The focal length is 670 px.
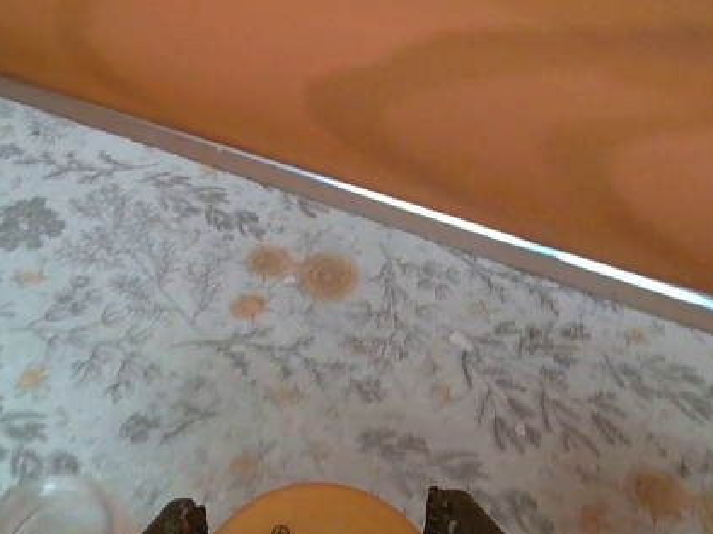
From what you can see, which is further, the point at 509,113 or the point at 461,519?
the point at 509,113

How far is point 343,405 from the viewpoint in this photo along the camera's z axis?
370mm

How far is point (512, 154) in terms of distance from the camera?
0.451 meters

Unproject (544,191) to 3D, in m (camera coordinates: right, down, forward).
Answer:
(0.125, -0.050, 0.460)

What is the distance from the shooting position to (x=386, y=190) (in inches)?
20.11

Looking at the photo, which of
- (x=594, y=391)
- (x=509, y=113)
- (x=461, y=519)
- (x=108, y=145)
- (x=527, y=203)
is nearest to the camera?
(x=461, y=519)

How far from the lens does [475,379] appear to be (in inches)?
15.27

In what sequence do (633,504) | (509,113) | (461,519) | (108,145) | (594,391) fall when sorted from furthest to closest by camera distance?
1. (108,145)
2. (509,113)
3. (594,391)
4. (633,504)
5. (461,519)

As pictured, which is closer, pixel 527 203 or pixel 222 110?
pixel 527 203

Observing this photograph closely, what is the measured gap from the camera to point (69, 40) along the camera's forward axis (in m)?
0.531

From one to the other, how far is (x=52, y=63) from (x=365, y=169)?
0.289 meters

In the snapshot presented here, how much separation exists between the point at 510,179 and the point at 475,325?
11.1 centimetres

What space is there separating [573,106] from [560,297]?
0.117 metres

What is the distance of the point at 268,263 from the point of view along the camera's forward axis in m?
0.435

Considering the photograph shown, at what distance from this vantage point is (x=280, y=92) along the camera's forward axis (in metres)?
0.488

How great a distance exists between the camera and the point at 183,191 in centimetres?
47.5

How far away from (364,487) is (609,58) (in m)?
0.271

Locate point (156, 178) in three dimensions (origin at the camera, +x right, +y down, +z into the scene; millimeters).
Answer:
(-148, -65, 483)

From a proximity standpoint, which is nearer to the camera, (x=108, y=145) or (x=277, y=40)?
(x=277, y=40)

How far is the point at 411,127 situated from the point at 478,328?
0.486 feet

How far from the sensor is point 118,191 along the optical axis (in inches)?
18.52

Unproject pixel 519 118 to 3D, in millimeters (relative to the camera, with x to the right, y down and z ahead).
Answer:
(101, -93, 433)

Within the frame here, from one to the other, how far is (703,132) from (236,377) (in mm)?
300
